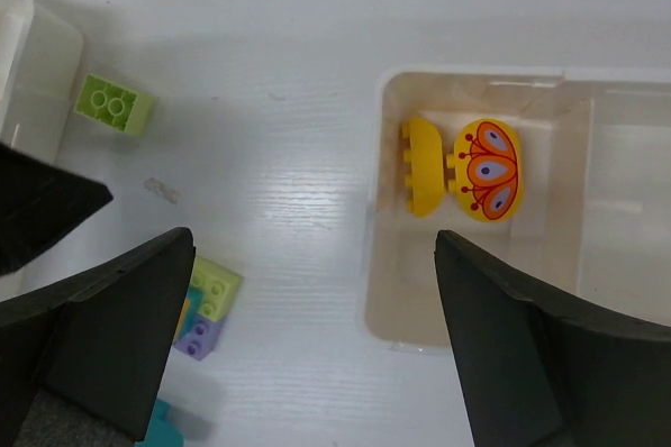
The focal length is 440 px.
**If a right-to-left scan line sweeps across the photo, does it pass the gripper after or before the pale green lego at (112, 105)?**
before

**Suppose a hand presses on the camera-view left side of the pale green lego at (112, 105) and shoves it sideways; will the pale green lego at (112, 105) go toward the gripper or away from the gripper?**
toward the gripper

